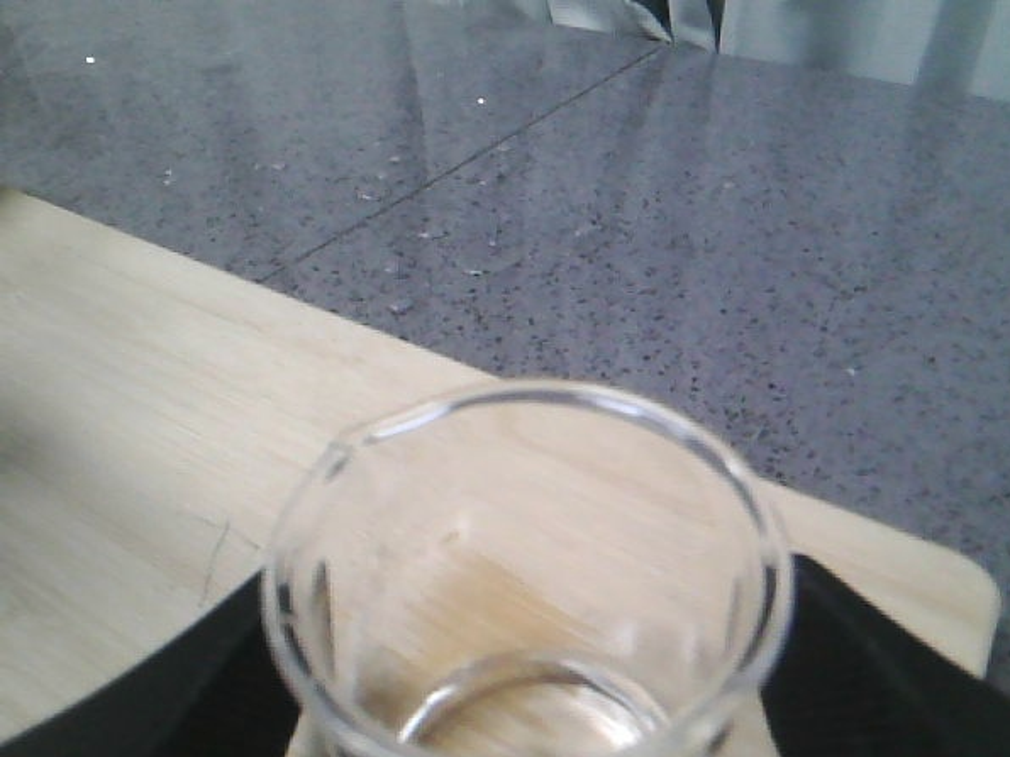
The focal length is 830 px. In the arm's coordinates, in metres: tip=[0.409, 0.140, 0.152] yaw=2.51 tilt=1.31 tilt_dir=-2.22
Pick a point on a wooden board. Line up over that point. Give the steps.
Wooden board: pixel (151, 388)
Where the gripper would land: (551, 703)
Gap right in the picture ≈ -0.090 m
Gap up in the picture ≈ 0.080 m
Picture right, in the arm's axes = (cos(yaw), sin(yaw)) = (cos(2.51), sin(2.51)) = (-0.807, 0.590)
Picture up, in the arm's axes = (-sin(yaw), cos(yaw)) = (-0.590, -0.807)
Move = gap right * picture right + gap up * picture up = -0.090 * (-0.807, 0.590) + 0.080 * (-0.590, -0.807) = (0.025, -0.118) m
Goal = tip + move = (0.409, 0.140) + (0.025, -0.118) = (0.434, 0.022) m
Length of the move = sqrt(0.025^2 + (-0.118)^2) = 0.121 m
Already lined up (within 0.02 m)? 0.121 >= 0.02, so no
